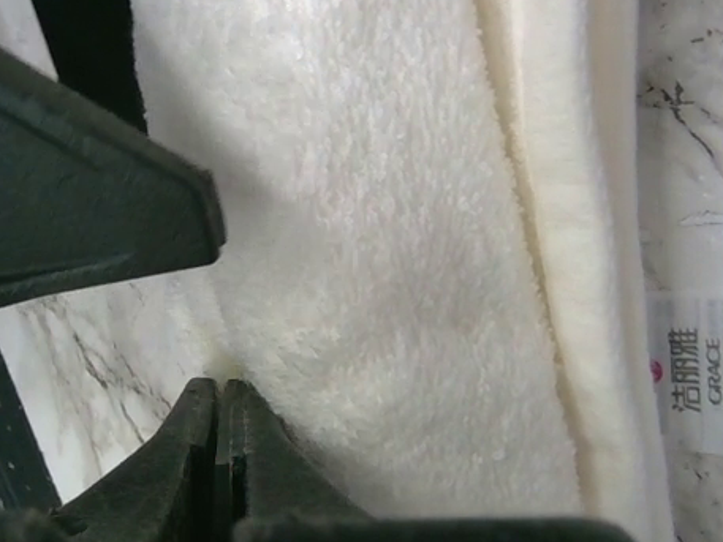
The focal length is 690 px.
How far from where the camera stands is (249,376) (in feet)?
0.419

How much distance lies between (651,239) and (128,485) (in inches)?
4.09

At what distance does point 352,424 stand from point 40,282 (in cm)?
5.6

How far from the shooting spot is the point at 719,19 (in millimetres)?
129

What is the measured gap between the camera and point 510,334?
0.118m

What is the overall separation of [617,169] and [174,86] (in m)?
0.078

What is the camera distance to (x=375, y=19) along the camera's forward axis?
0.361ft

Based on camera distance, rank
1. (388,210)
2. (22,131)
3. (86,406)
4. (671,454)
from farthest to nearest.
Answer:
(86,406) > (671,454) > (388,210) > (22,131)

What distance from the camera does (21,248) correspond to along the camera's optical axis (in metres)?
0.098

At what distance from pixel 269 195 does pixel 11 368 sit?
252 mm

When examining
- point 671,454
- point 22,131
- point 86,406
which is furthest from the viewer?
point 86,406

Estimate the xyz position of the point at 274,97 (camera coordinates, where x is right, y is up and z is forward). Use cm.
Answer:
(-1.4, 2.8, 11.2)

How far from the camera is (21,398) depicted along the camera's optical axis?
30.2cm

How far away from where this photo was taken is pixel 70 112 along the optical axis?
0.295 ft

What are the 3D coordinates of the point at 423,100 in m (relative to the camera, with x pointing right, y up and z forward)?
(0.009, 0.027, 0.111)

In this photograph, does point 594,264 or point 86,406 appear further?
point 86,406

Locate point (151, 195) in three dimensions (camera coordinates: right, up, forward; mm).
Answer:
(-30, 11, 94)

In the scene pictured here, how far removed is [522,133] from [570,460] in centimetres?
5.6

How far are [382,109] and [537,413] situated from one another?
57mm

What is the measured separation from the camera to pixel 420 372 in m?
0.115

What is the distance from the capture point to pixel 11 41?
28.9 cm

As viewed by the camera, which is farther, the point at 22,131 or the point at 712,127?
the point at 712,127

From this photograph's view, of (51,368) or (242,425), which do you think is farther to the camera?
(51,368)
